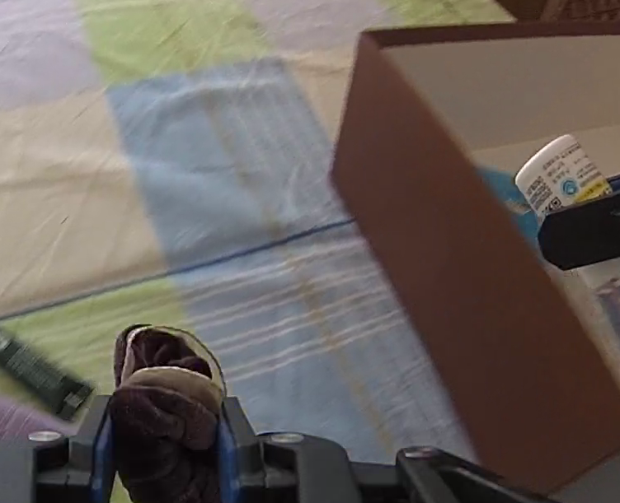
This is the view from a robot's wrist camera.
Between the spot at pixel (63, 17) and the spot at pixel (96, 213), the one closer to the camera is the spot at pixel (96, 213).
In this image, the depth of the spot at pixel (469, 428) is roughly 0.315 m.
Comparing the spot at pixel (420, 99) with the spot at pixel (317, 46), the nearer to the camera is the spot at pixel (420, 99).
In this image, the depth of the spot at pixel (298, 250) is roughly 0.375 m.
